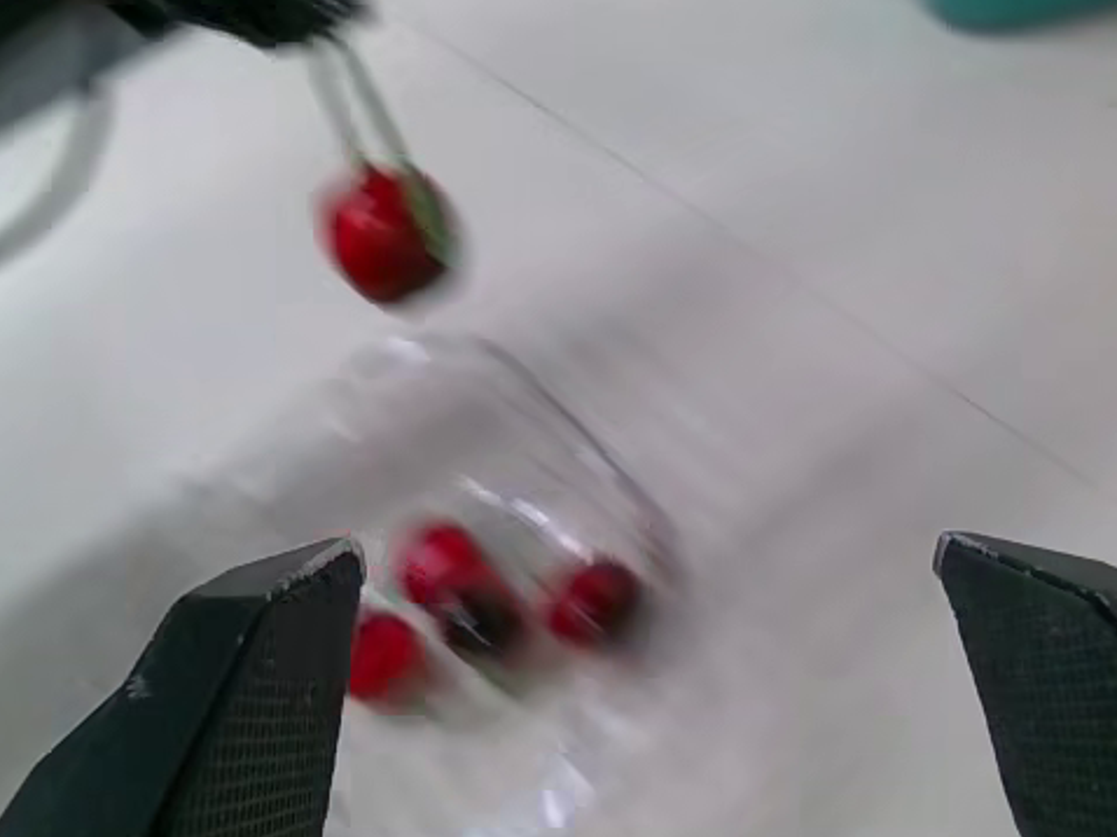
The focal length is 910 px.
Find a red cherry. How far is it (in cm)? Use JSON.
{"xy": [599, 597], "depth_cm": 28.7}
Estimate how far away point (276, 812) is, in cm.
7.3
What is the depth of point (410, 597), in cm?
31.8
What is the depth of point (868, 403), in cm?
33.2
